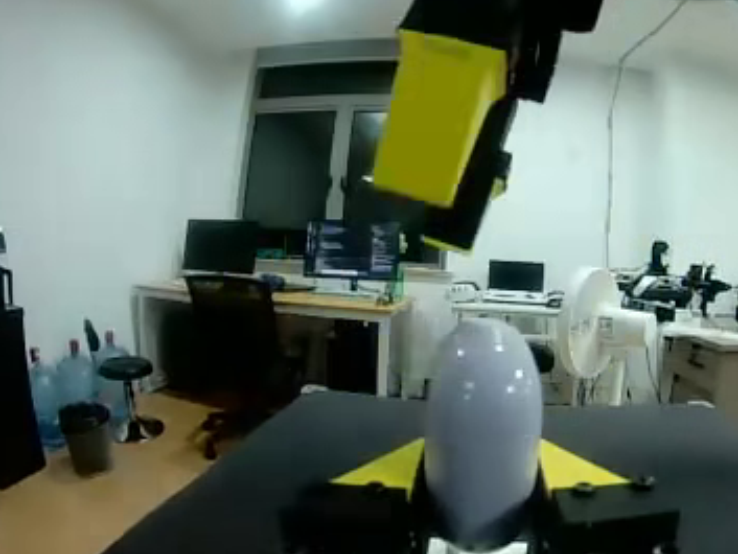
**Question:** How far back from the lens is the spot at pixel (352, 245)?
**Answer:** 252.9 centimetres.

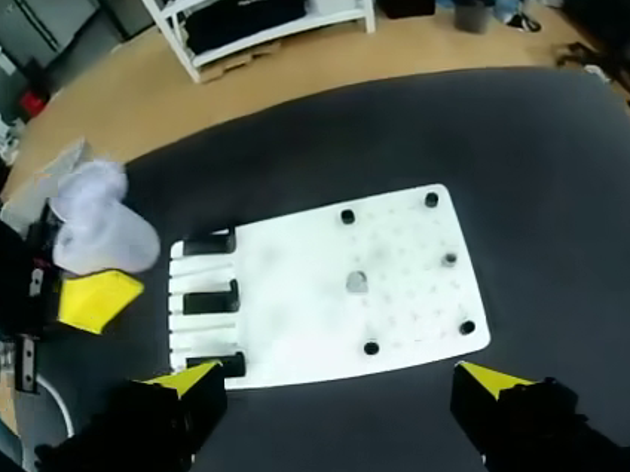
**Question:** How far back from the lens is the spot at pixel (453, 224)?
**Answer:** 26.8 centimetres.

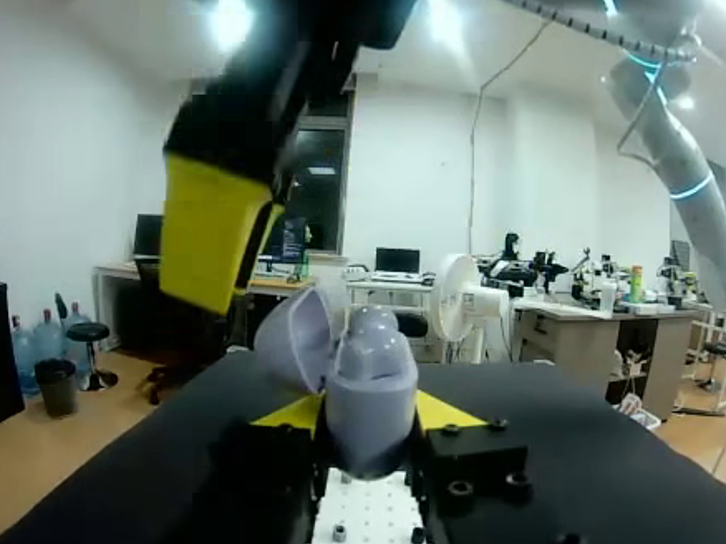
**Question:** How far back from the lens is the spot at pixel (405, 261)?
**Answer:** 260.2 centimetres.

